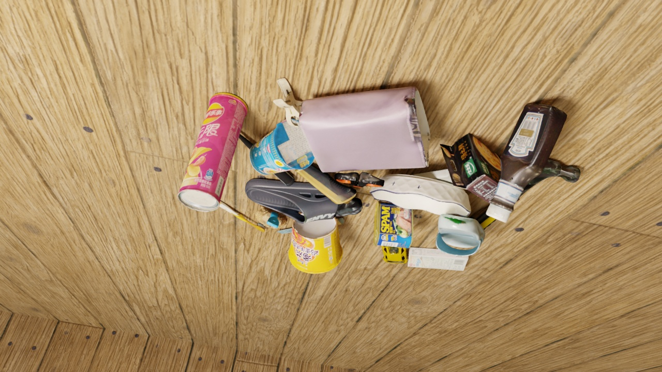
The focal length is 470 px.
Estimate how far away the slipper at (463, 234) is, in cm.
103.6
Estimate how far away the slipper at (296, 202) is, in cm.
109.9
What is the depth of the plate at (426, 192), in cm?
96.1
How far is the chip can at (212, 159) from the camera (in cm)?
82.7
